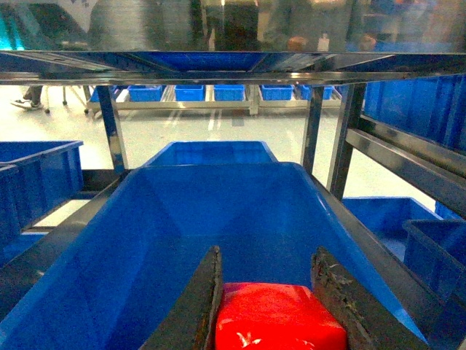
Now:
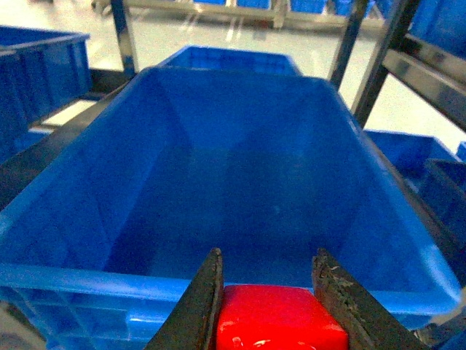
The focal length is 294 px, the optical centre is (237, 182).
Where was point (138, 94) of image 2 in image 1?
[128, 194]
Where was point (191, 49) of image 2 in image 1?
[176, 145]
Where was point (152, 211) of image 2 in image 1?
[144, 305]
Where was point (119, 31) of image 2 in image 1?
[109, 135]
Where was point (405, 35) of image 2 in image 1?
[360, 116]
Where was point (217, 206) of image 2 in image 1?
hidden
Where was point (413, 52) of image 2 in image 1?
[370, 130]
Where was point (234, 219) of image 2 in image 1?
hidden
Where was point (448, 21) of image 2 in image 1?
[391, 104]
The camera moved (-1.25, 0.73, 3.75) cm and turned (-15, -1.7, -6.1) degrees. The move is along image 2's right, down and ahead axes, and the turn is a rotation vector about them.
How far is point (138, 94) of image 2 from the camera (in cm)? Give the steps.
Same point in image 1: (128, 194)
Lens distortion: small
Corrected for the turn = (128, 194) rotated by (15, 1.7, 6.1) degrees = (138, 105)
Parallax in y = 105 − 94 = 11 px
Pixels from centre = 105 − 182 = -77 px
Depth = (focal length × move down − pixels from centre × move ahead) / parallax = (294 × 0.73 − (-77) × 3.75) / 11 = (214.62 − (-288.75)) / 11 = 503.37 / 11 = 45.8 cm
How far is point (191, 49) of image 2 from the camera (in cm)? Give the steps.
Same point in image 1: (176, 145)
Lens distortion: small
Corrected for the turn = (176, 145) rotated by (15, 1.7, 6.1) degrees = (190, 56)
Parallax in y = 56 − 49 = 7 px, too small to triangulate
Depth ≈ 91.4 cm
